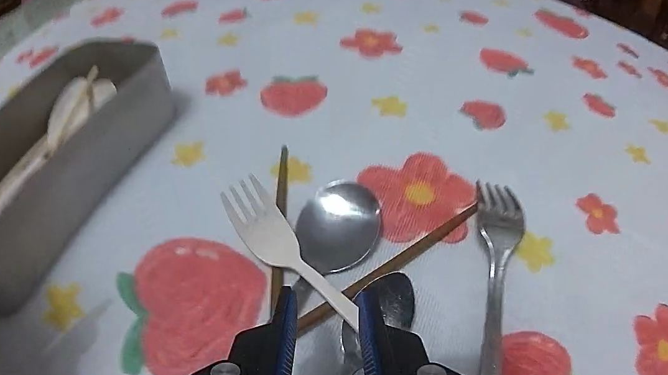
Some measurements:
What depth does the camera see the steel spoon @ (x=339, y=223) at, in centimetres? Roughly 19.4 centimetres from the viewpoint.
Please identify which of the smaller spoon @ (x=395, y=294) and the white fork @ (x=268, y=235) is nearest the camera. The smaller spoon is in front.
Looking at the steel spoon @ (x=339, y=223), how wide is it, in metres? Probably around 0.042 metres.
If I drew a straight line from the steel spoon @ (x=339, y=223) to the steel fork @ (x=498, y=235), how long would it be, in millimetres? Straight line: 83 millimetres.
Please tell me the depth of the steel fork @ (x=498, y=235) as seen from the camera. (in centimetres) Somewhere near 18.4 centimetres.
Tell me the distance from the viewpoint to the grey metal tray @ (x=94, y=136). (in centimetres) Somewhere near 19.6 centimetres.
